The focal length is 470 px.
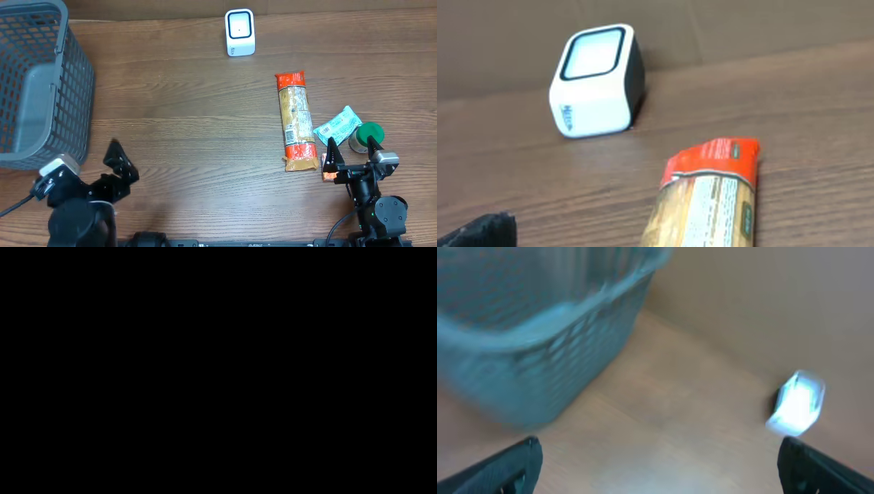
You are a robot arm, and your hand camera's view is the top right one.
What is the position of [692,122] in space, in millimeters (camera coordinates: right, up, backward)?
(43, 2, -521)

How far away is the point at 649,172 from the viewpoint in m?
0.464

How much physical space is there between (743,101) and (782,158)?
124mm

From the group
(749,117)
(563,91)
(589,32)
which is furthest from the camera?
(589,32)

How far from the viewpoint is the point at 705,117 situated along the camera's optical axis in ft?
1.700

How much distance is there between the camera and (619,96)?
1.723ft

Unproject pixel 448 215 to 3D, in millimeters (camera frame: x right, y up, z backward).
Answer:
(-196, -87, -510)

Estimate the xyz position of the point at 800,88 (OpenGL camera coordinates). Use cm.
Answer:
(16.5, 3.8, -51.0)

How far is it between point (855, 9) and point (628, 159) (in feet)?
1.089

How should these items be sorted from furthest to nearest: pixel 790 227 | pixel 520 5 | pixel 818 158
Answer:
pixel 520 5
pixel 818 158
pixel 790 227

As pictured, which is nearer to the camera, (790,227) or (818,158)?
(790,227)

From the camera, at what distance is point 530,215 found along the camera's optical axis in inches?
18.28

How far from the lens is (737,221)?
0.324m

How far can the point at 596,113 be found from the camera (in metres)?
0.541

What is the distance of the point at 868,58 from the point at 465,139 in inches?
20.50

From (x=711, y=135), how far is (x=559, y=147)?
0.595 ft

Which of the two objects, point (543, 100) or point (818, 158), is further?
point (543, 100)

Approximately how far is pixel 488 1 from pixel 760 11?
390 mm

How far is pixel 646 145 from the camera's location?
50.9cm

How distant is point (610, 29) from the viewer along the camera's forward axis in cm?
59.0

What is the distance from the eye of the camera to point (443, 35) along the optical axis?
760 mm

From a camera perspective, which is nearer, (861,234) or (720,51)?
(861,234)

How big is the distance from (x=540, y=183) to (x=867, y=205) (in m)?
0.319
